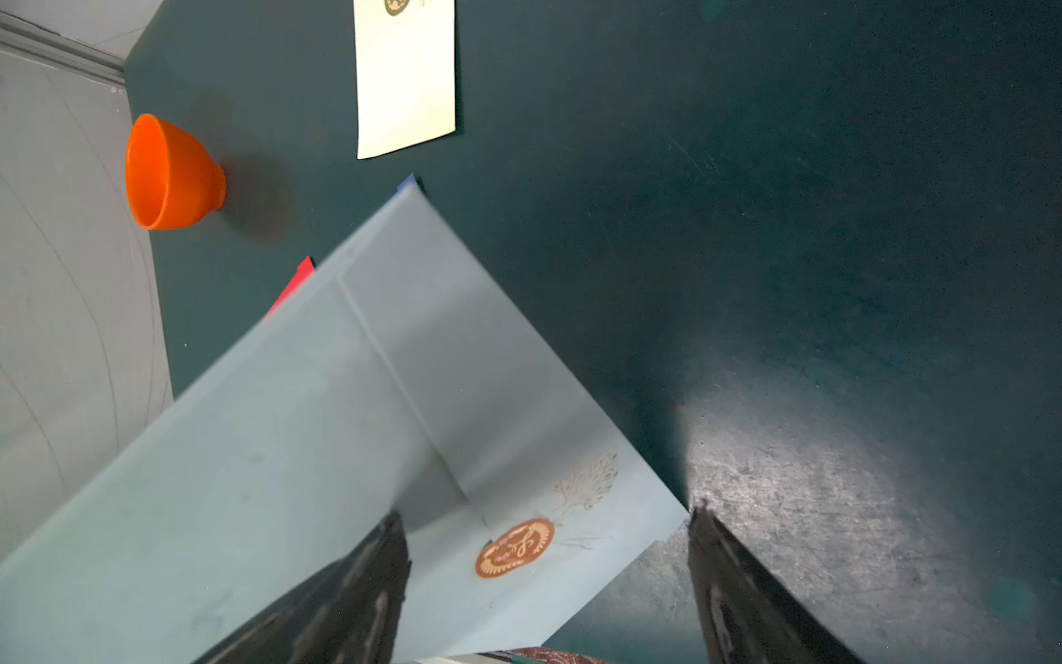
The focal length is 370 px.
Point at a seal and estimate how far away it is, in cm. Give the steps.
Location: (515, 548)
Opposite edges: (477, 574), (553, 525)
Apparent size = √((553 - 477)² + (574 - 525)²) = 90 px
Real size ≈ 3.2 cm
Distance from the camera = focal length × real size / apparent size = 370 × 3.2 / 90 = 13.2 cm
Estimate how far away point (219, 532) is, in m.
0.073
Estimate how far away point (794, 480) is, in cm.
18.5
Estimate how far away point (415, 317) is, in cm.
8.1
